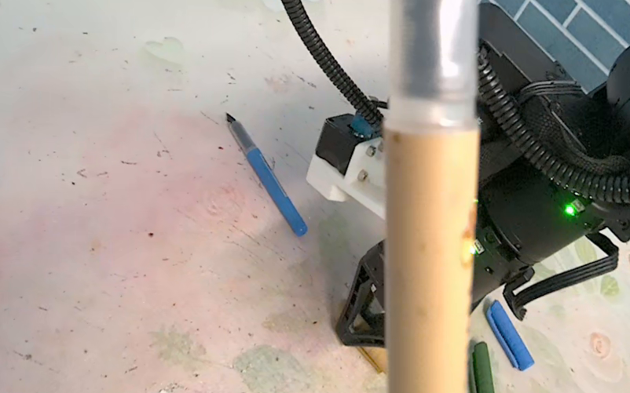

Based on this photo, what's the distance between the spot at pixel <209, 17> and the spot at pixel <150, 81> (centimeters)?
10.8
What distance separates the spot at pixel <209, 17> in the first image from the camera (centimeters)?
54.7
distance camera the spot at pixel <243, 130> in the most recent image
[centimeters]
47.0
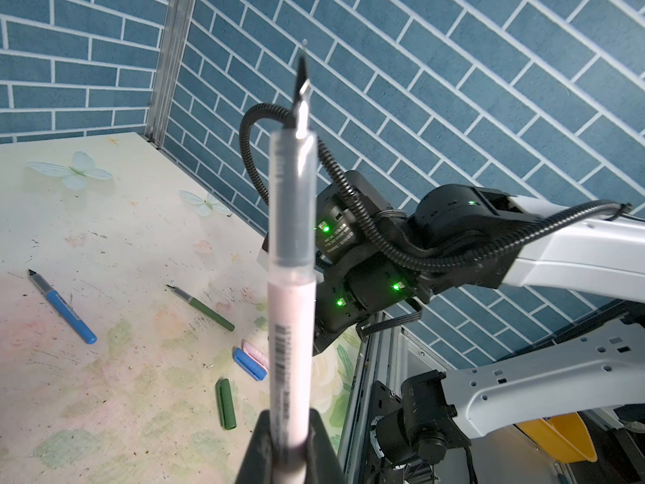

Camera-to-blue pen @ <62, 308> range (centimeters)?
28.5
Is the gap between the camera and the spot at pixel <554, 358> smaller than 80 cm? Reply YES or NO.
YES
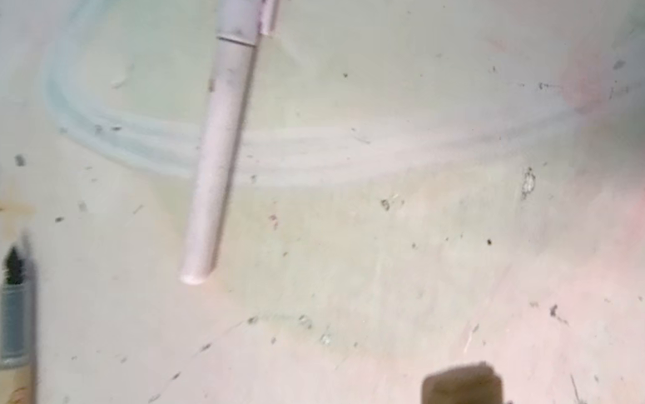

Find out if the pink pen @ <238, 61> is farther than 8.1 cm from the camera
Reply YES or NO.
YES
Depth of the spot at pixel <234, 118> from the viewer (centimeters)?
20.5
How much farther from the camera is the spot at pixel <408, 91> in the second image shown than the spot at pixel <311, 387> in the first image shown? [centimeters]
16.2
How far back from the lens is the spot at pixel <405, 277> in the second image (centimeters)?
22.5
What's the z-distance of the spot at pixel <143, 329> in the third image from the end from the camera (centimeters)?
36.0
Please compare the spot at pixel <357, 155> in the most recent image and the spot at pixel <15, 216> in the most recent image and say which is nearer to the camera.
spot at pixel <357, 155> in the most recent image
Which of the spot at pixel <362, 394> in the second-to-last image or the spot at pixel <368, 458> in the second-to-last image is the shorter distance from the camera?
spot at pixel <368, 458> in the second-to-last image
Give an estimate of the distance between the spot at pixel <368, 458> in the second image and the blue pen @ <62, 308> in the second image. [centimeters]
46.0
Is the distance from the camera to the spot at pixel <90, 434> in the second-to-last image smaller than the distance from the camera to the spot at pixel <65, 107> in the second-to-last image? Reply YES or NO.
YES
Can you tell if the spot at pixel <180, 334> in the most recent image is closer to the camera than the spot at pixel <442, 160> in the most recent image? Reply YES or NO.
NO
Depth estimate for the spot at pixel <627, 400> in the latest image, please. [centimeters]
15.0
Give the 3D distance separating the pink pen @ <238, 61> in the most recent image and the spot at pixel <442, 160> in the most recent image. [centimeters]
7.7
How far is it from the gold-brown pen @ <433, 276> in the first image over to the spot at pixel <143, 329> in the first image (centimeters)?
32.4
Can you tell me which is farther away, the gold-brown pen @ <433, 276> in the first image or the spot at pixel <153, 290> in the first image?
spot at pixel <153, 290> in the first image
